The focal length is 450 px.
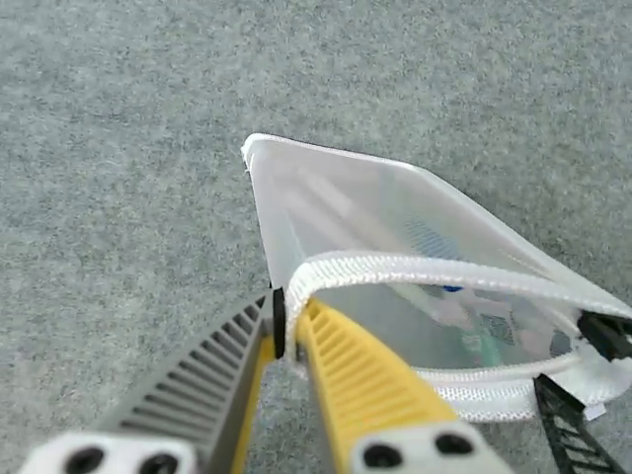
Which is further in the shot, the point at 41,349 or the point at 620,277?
the point at 620,277

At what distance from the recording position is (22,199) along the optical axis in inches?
11.29

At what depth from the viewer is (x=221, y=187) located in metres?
0.30

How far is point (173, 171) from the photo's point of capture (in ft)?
0.99

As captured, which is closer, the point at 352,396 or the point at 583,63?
the point at 352,396

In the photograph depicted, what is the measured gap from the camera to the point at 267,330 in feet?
0.40

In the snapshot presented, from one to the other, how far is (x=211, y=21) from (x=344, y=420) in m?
0.31

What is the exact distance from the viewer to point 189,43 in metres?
0.32

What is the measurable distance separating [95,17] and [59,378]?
0.24 metres

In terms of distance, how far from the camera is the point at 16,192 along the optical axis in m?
0.29

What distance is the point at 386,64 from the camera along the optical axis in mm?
334

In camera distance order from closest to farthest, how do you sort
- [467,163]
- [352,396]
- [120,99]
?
[352,396], [120,99], [467,163]

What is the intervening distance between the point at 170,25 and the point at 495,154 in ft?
0.83

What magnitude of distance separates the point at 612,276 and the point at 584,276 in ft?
0.08

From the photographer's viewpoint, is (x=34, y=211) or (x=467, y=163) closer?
(x=34, y=211)

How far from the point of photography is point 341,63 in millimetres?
329

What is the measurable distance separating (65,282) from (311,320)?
223mm

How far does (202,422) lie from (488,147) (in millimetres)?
314

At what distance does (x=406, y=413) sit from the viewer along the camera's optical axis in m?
0.09

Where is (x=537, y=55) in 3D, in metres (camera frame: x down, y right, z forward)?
(-0.139, 0.182, 0.353)

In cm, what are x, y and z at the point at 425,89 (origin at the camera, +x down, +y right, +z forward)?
(-10.7, 8.9, 33.6)

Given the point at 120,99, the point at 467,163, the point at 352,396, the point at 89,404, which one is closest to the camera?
the point at 352,396

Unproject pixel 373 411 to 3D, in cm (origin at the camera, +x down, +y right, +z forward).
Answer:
(3.4, 1.3, 8.7)
